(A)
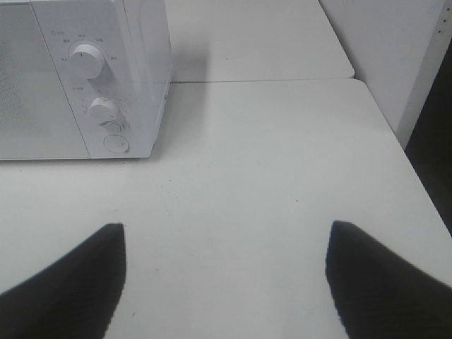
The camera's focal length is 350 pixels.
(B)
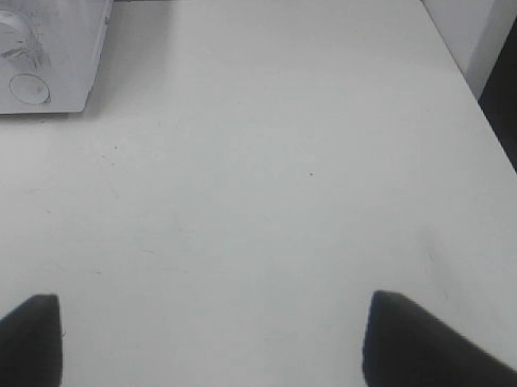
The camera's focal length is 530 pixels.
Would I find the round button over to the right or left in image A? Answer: Left
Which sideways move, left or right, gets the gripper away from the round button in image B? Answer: Right
